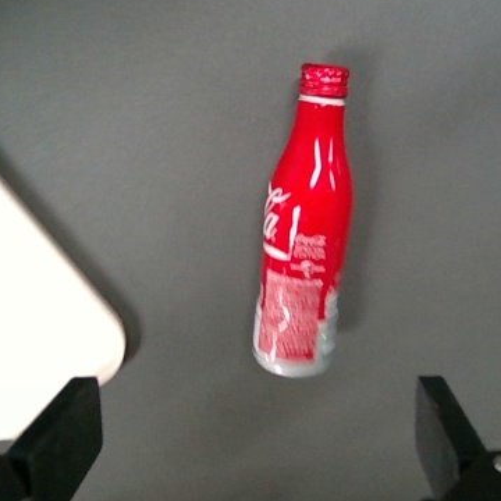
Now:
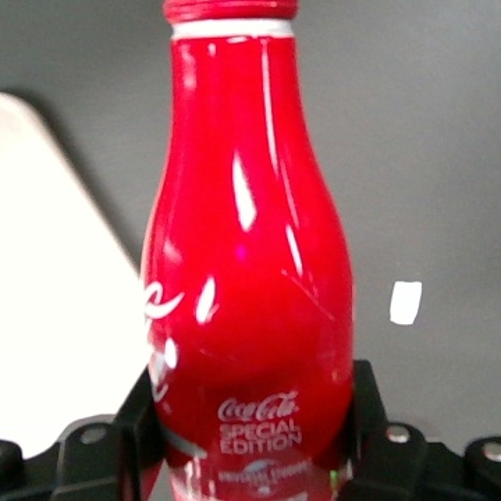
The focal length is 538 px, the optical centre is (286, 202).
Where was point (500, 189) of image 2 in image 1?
[391, 105]
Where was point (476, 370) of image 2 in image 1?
[385, 290]
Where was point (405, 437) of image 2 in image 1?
on the gripper
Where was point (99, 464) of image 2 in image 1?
on the gripper
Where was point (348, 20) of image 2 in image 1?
out of view
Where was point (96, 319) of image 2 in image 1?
out of view
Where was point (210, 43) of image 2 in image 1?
moved
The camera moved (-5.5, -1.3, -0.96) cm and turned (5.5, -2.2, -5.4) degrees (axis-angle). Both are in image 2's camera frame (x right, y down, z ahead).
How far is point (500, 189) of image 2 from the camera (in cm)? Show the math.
In image 1: (391, 105)
Lens distortion: small
Without the rotation = (391, 105) rotated by (-5.5, 2.2, 5.4) degrees = (417, 168)
Disparity in x = 417 - 500 = -83 px
Pixels from centre = 417 - 286 = 131 px
Depth = (focal length * move right - pixels from centre * move ahead) / disparity = (538 * (-5.5) - 131 * (-0.96)) / (-83) = (-2959 - (-125.76)) / (-83) = -2833.24 / (-83) = 34.1 cm
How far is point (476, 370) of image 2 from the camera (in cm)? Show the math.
In image 1: (385, 290)
Lens distortion: small
Without the rotation = (385, 290) rotated by (-5.5, 2.2, 5.4) degrees = (397, 355)
Disparity in x = 397 - 476 = -79 px
Pixels from centre = 397 - 286 = 111 px
Depth = (focal length * move right - pixels from centre * move ahead) / disparity = (538 * (-5.5) - 111 * (-0.96)) / (-79) = (-2959 - (-106.56)) / (-79) = -2852.44 / (-79) = 36.1 cm
